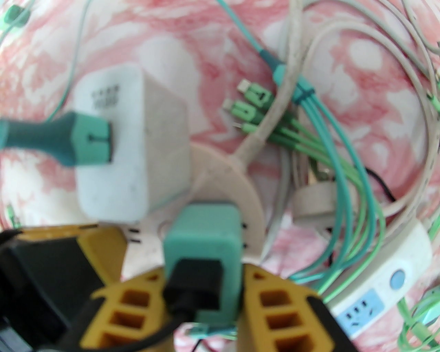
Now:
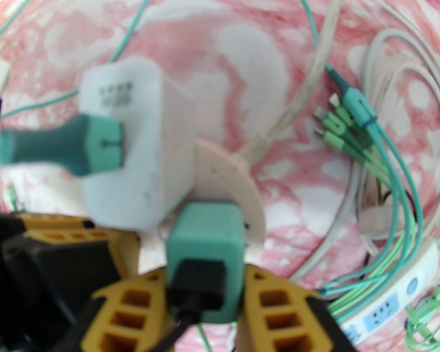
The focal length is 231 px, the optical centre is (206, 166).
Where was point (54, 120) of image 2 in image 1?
hidden
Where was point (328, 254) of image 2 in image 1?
[277, 247]
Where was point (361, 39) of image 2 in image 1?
[278, 15]
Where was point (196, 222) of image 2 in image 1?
moved
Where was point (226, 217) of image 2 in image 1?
moved
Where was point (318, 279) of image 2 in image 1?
hidden
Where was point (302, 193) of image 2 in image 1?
hidden
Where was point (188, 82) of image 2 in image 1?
hidden
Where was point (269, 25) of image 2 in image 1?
[180, 31]
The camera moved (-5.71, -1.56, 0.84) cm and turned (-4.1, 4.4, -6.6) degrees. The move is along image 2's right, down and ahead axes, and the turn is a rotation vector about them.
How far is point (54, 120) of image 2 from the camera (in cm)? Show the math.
In image 1: hidden, so can't triangulate
Depth ≈ 15.4 cm
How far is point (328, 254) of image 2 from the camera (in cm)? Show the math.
In image 1: (277, 247)
Lens distortion: too large to triangulate
Depth ≈ 13.5 cm
